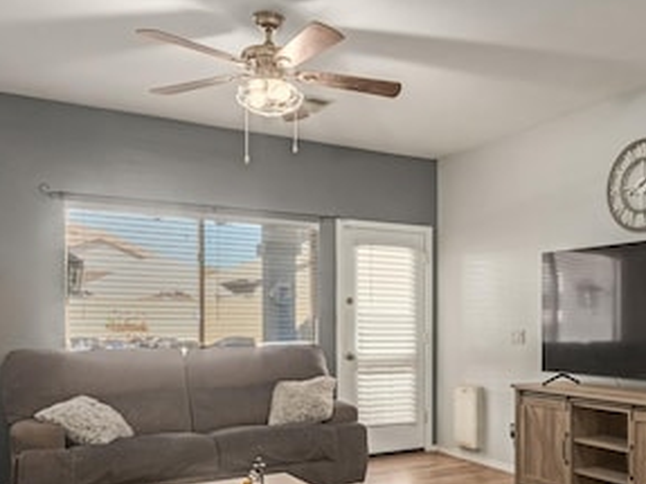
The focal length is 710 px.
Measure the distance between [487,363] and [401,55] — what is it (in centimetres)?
277

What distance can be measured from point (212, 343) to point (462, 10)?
10.9ft

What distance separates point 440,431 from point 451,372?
0.58 m

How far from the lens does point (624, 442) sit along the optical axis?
12.9 ft

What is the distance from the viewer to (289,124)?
5.85 m

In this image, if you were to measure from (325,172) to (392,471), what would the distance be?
258cm

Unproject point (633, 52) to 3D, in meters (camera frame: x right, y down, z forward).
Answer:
(1.76, -1.08, 3.88)

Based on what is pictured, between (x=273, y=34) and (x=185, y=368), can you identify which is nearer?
(x=273, y=34)

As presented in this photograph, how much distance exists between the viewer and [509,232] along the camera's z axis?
563 cm

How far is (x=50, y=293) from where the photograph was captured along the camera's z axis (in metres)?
5.41

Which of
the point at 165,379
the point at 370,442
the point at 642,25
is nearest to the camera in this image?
the point at 642,25

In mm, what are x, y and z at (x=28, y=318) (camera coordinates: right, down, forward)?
(-1955, 548, 5334)

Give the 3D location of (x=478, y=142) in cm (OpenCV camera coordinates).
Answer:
(133, -84, 601)

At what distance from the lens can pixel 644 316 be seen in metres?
3.83

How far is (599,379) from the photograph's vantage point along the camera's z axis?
4491 mm

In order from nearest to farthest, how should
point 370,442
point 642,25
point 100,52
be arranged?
point 642,25, point 100,52, point 370,442

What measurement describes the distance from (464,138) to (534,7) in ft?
8.11

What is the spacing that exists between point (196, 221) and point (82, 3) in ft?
7.65

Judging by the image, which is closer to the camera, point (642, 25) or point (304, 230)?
point (642, 25)

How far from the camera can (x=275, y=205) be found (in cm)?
608

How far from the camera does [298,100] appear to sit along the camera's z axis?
3555 millimetres

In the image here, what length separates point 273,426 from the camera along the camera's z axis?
4.98m

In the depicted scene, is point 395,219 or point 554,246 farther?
point 395,219
